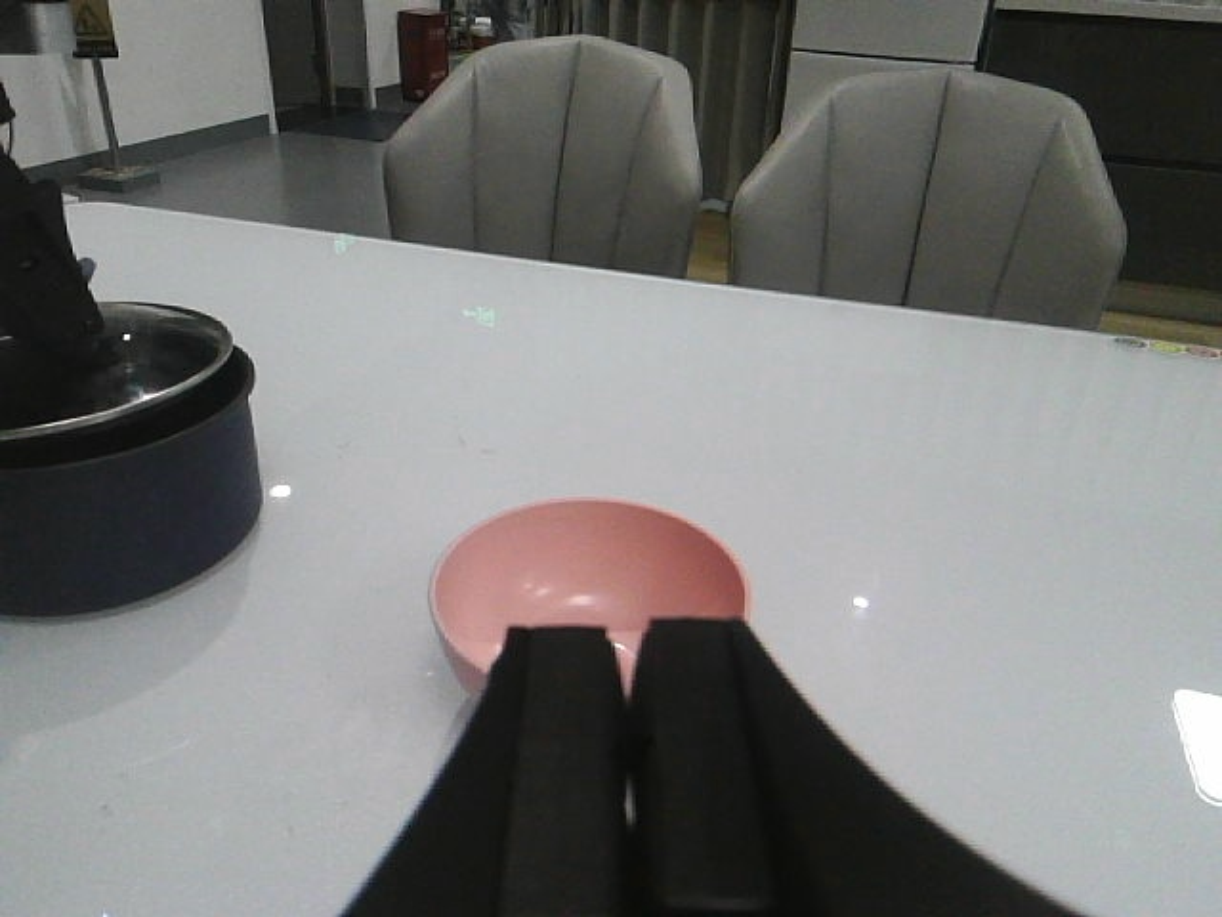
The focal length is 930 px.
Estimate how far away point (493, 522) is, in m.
0.435
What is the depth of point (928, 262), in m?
1.202
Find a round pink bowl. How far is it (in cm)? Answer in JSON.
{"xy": [613, 564], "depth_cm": 45.1}
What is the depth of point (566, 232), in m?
1.351
